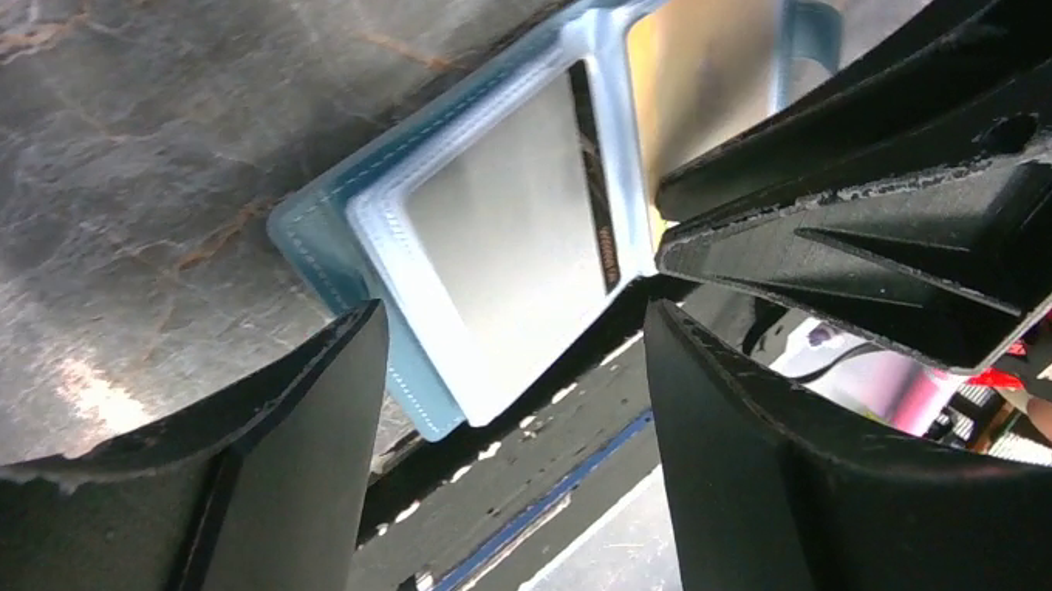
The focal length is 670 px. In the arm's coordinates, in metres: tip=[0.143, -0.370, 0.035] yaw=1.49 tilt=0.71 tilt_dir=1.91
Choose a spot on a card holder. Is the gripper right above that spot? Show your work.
Card holder: at (483, 223)
Going straight down, the gripper lands at: (475, 282)
Gap right in the picture ≈ 0.003 m
Gap up in the picture ≈ 0.016 m
Picture right, in the arm's axes = (cos(yaw), sin(yaw)) = (cos(1.49), sin(1.49)) = (0.081, 0.997)
Picture up, in the arm's axes = (-sin(yaw), cos(yaw)) = (-0.997, 0.081)
Move = gap right × picture right + gap up × picture up = 0.003 × (0.081, 0.997) + 0.016 × (-0.997, 0.081) = (-0.016, 0.004) m
Goal = tip + move = (0.143, -0.370) + (-0.016, 0.004) = (0.127, -0.366) m
Distance to move = √((-0.016)² + 0.004²) = 0.016 m
Lined up (within 0.02 m)? 0.016 < 0.02, so yes
